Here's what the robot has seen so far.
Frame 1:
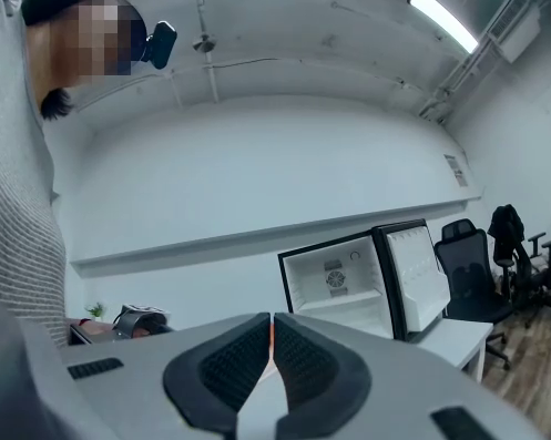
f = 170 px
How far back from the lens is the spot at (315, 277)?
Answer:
3 feet
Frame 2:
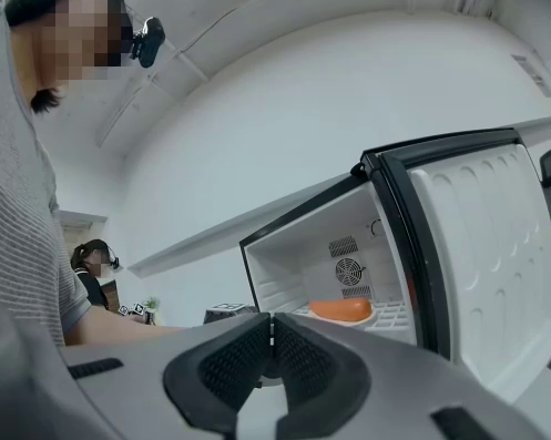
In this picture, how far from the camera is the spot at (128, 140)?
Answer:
6 feet
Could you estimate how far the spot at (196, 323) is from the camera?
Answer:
4 feet
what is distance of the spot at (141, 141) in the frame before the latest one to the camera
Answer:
5 feet
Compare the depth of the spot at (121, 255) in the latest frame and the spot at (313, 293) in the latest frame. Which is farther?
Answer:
The spot at (121, 255) in the latest frame
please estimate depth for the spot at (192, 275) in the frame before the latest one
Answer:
4 feet
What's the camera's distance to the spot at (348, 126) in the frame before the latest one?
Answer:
6 feet
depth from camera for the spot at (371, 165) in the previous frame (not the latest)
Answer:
5 feet
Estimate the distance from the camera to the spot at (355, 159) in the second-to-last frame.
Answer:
5 feet
